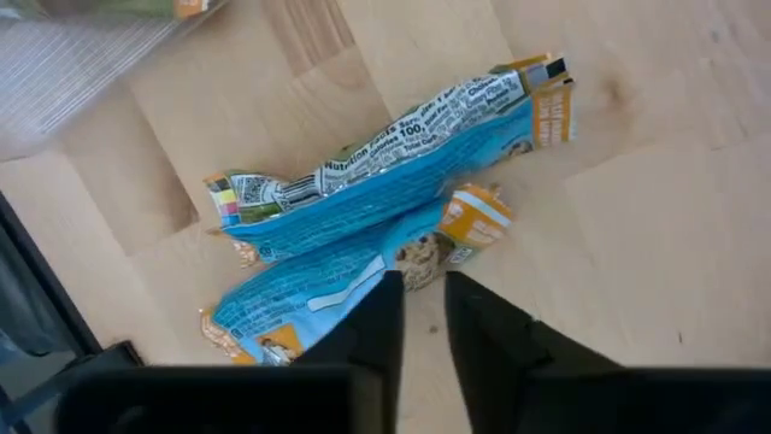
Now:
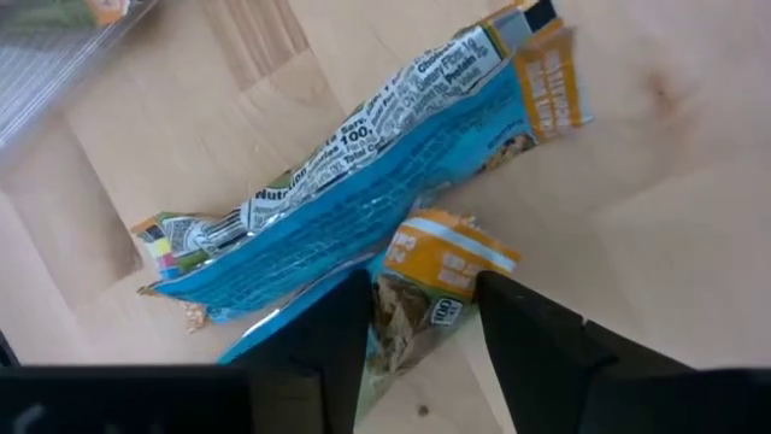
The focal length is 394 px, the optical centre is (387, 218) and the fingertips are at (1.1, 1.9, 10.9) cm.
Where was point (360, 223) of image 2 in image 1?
[406, 194]
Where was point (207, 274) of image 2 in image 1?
[279, 222]
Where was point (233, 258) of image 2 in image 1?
[304, 212]
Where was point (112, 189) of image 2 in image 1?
[172, 153]
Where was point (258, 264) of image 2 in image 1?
[320, 217]
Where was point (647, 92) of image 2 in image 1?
[605, 93]
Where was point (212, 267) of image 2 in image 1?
[286, 217]
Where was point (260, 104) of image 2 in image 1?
[311, 87]
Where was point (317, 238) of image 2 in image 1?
[371, 202]
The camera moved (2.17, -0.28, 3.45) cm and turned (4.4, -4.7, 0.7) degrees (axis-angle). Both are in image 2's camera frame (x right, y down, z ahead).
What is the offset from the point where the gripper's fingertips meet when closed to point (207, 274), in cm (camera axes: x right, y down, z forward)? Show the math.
Match in image 1: (279, 222)
Lens distortion: small
Without the rotation = (279, 222) rotated by (-4.4, 4.7, -0.7) degrees = (313, 253)
Disparity in x = 313 - 207 = 106 px
Pixels from centre = 313 - 387 = -74 px
Depth = (focal length * move right - pixels from centre * move ahead) / disparity = (394 * 2.17 - (-74) * 3.45) / 106 = (854.98 - (-255.3)) / 106 = 1110.28 / 106 = 10.5 cm
Right of the camera = (x - centre x) * depth / focal length = (207 - 387) * 10.5 / 394 = -4.8 cm
Down from the camera = (y - centre y) * depth / focal length = (274 - 218) * 10.5 / 394 = 1.5 cm
From the fingertips = (right, down, depth) - fingertips = (-4.8, 1.5, 10.5) - (1.1, 1.9, 10.9) = (-5.9, -0.4, -0.4) cm
Is that point where the fingertips would close? no
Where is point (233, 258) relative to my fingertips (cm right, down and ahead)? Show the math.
Match in image 1: (304, 212)
Lens distortion: small
Without the rotation = (304, 212) rotated by (-4.4, 4.7, -0.7) degrees = (337, 243)
Disparity in x = 337 - 233 = 104 px
Pixels from centre = 337 - 387 = -50 px
Depth = (focal length * move right - pixels from centre * move ahead) / disparity = (394 * 2.17 - (-50) * 3.45) / 104 = (854.98 - (-172.5)) / 104 = 1027.48 / 104 = 9.9 cm
Right of the camera = (x - centre x) * depth / focal length = (233 - 387) * 9.9 / 394 = -3.9 cm
Down from the camera = (y - centre y) * depth / focal length = (258 - 218) * 9.9 / 394 = 1.0 cm
From the fingertips = (right, down, depth) - fingertips = (-3.9, 1.0, 9.9) - (1.1, 1.9, 10.9) = (-5.0, -0.9, -1.0) cm
Is that point where the fingertips would close? maybe
